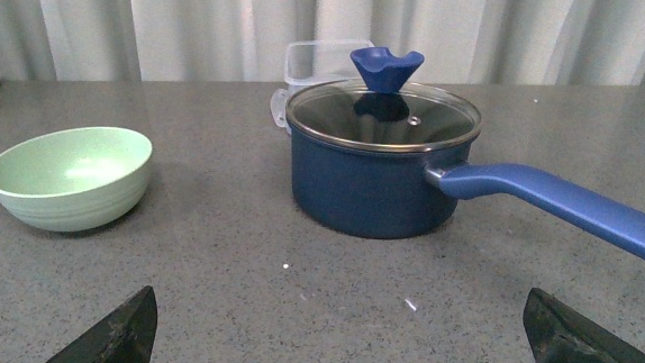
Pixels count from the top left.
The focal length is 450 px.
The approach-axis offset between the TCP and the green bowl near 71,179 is 31.5 centimetres.
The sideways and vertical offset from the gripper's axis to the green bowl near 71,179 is 23.1 centimetres to the left and 13.4 centimetres down.
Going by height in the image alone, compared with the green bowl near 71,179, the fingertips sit lower.
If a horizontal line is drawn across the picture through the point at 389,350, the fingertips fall above it.
